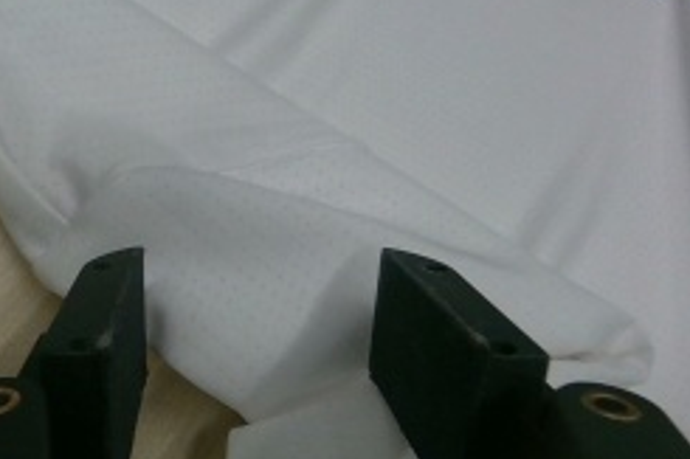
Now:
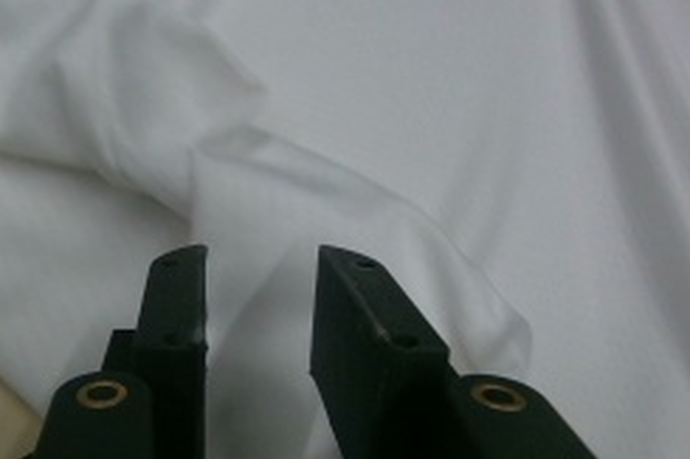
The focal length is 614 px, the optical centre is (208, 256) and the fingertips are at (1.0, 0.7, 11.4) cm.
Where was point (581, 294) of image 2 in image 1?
[652, 305]
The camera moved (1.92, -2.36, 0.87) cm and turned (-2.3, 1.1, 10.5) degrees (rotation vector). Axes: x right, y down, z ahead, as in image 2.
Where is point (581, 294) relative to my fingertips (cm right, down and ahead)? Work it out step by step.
Match in image 1: (652, 305)
Lens distortion: small
With the camera's turn undone = (652, 305) rotated by (2.3, -1.1, -10.5) degrees = (634, 200)
Shift in y = 200 - 294 = -94 px
Pixels from centre = 200 - 256 = -56 px
Depth = (focal length * move down - pixels from centre * move ahead) / shift = (614 * (-2.36) - (-56) * 0.87) / (-94) = (-1449.04 - (-48.72)) / (-94) = -1400.32 / (-94) = 14.9 cm
Right of the camera = (x - centre x) * depth / focal length = (581 - 208) * 14.9 / 614 = 9.1 cm
Down from the camera = (y - centre y) * depth / focal length = (294 - 256) * 14.9 / 614 = 0.9 cm
Offset = (right, down, depth) - fingertips = (9.1, 0.9, 14.9) - (1.0, 0.7, 11.4) = (8.1, 0.2, 3.5) cm
Between the fingers? no
